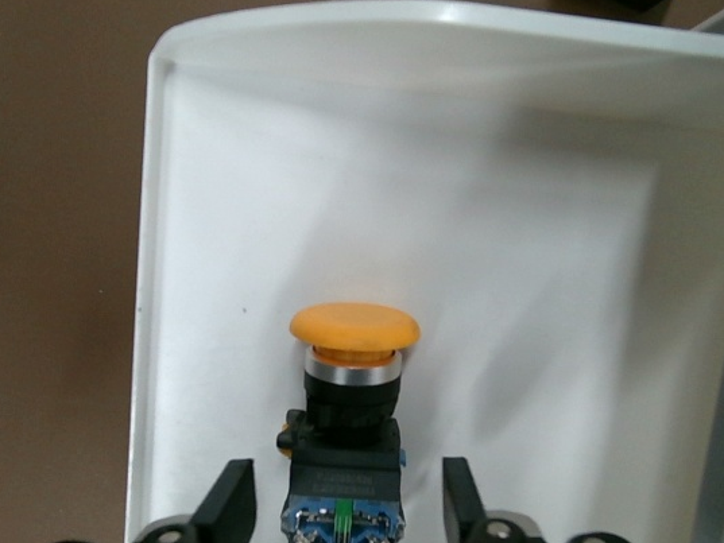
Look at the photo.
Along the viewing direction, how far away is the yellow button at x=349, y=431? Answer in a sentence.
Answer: The yellow button at x=349, y=431 appears at a camera distance of 158 millimetres.
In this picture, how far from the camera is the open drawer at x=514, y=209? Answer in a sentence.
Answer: The distance from the camera to the open drawer at x=514, y=209 is 173 millimetres.
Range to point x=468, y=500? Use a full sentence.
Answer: The distance between the camera and point x=468, y=500 comes out to 127 millimetres.
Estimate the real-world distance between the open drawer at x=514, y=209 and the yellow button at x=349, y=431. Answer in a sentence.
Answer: Measured in 3D, the distance from the open drawer at x=514, y=209 to the yellow button at x=349, y=431 is 90 millimetres.
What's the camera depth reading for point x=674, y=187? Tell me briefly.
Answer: In camera coordinates, point x=674, y=187 has a depth of 172 millimetres.
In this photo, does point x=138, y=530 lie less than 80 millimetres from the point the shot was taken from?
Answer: No
